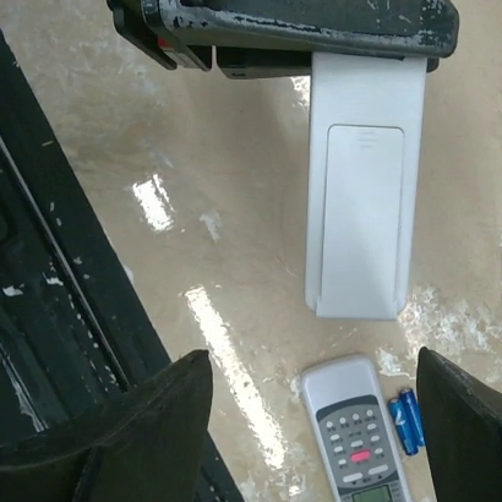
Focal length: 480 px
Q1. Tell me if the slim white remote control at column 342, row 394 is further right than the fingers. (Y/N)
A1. Y

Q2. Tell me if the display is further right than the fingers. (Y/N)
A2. Y

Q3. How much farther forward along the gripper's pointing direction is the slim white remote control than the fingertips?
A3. 8.3 cm

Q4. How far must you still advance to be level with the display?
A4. 3.0 cm

